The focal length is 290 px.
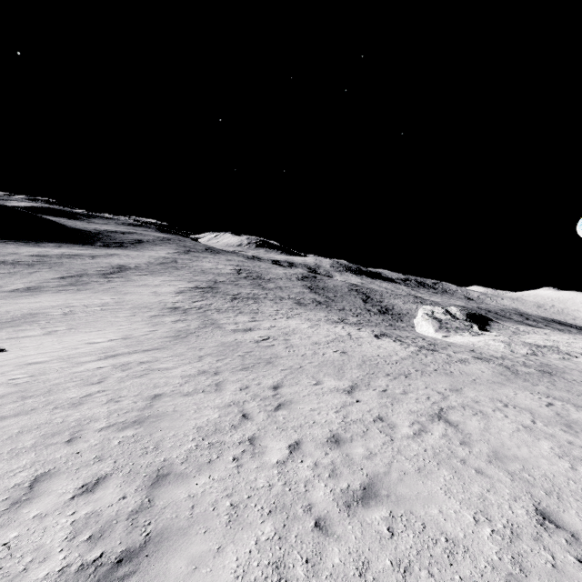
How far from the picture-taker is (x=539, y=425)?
30.9 ft

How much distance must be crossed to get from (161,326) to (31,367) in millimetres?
11834

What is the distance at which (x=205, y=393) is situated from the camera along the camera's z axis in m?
9.95

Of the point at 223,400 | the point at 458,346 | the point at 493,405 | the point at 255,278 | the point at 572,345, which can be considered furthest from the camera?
the point at 255,278

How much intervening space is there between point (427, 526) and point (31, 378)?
13.3 m

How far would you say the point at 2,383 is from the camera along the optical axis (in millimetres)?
10258

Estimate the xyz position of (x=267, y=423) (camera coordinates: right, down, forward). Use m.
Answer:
(-0.65, 3.68, 8.10)

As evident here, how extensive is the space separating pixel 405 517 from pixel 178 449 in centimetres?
477

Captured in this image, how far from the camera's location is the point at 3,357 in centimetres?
1416

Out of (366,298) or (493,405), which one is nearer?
(493,405)

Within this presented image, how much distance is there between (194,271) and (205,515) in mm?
70032

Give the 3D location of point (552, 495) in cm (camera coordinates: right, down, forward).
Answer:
(527, 411, 586)

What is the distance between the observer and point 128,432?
23.4 feet

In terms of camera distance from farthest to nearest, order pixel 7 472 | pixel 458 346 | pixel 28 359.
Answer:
1. pixel 458 346
2. pixel 28 359
3. pixel 7 472

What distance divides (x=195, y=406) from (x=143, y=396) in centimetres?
184

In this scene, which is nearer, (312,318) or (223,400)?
(223,400)

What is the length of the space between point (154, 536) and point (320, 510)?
104 inches

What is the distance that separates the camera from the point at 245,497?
5.23 metres

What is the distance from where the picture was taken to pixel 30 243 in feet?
248

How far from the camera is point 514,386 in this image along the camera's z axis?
45.7 ft

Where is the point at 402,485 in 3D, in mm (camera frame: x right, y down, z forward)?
(2239, 3901, 5848)

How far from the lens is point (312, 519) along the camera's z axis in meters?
4.83
